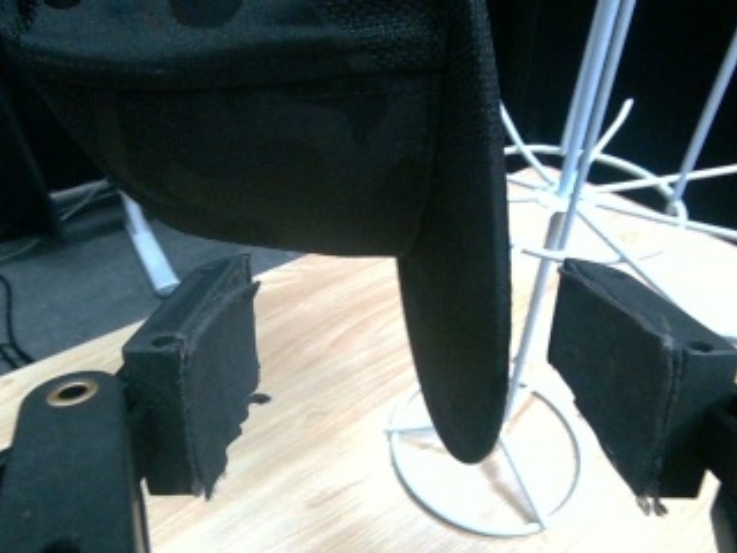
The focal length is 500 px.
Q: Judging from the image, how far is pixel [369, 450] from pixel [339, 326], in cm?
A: 13.3cm
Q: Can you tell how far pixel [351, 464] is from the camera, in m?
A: 0.348m
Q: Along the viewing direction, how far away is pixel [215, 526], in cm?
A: 31.3cm
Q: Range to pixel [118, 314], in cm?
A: 137.6cm
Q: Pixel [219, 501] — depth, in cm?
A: 32.7cm
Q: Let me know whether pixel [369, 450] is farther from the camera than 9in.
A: yep
